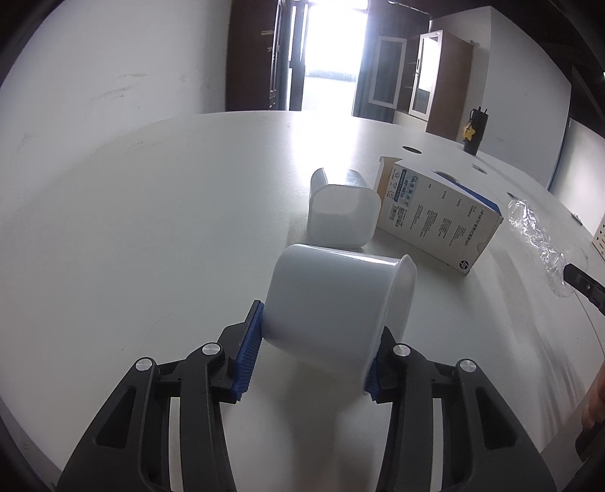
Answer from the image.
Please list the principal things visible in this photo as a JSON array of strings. ["black gripper with blue fingertip pads", "white cup-like container in the gripper", "second white container", "printed cardboard box", "crumpled clear plastic", "white table", "dark object with a yellow decoration", "cabinet with an open door", "bright doorway"]
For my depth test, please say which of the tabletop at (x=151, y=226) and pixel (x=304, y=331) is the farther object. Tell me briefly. The farther one is the tabletop at (x=151, y=226).
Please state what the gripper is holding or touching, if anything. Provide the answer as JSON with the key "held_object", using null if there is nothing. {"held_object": "white cup-like container"}
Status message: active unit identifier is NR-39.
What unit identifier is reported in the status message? NR-39
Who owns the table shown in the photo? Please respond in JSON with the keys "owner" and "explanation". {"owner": null, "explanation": "The owner of the table cannot be determined from the photo."}
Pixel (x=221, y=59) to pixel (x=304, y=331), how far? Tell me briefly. Looks like 2.341 m.
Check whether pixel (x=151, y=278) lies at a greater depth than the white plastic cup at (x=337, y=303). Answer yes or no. Yes
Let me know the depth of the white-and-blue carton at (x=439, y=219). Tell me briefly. The depth is 0.196 m.
